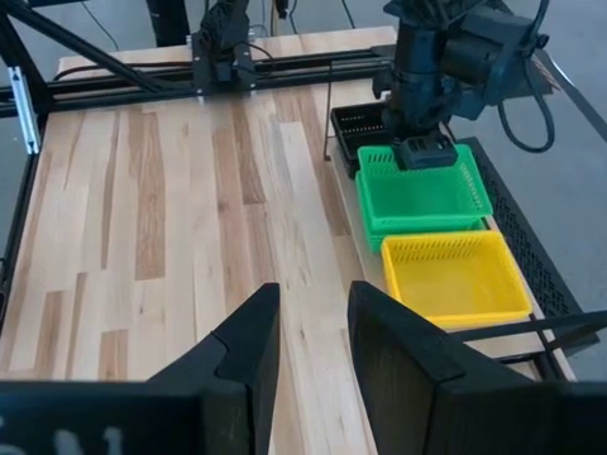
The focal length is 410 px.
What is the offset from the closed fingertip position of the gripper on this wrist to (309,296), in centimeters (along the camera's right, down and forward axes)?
(0.4, 8.2, 49.4)

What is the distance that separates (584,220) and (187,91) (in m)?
1.753

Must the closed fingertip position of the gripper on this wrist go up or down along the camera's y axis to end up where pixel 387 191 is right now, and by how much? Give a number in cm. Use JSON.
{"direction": "up", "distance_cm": 7.4}

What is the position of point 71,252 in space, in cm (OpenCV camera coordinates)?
(-36.7, 3.9, 62.2)

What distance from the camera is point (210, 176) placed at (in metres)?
0.720

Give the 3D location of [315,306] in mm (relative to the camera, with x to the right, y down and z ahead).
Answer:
(16, 114, 595)

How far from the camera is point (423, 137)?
499 mm

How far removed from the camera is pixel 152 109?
0.810 meters

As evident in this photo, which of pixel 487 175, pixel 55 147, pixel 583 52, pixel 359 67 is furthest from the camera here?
pixel 583 52

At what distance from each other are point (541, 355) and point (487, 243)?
165mm

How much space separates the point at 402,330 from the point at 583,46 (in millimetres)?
3173

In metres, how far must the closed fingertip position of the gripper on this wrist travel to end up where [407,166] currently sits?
0.400

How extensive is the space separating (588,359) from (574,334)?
4.100ft

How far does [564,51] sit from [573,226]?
132.9 cm

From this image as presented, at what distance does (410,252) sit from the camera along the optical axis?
55.7 centimetres

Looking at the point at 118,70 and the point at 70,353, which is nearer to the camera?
the point at 70,353

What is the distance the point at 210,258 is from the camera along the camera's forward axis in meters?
0.629

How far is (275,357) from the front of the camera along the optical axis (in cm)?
8.3

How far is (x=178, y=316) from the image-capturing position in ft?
1.885

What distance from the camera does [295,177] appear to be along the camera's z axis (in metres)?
0.728

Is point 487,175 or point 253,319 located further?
point 487,175

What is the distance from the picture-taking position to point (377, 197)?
0.638 meters

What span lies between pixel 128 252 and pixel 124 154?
215 millimetres

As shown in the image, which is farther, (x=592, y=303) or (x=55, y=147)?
(x=592, y=303)

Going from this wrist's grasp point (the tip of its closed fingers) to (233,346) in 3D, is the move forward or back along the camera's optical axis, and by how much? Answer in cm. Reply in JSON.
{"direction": "back", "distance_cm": 4.3}

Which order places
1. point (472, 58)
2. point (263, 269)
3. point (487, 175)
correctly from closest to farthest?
point (472, 58) → point (263, 269) → point (487, 175)

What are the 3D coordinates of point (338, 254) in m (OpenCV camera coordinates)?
(0.053, 0.042, 0.646)
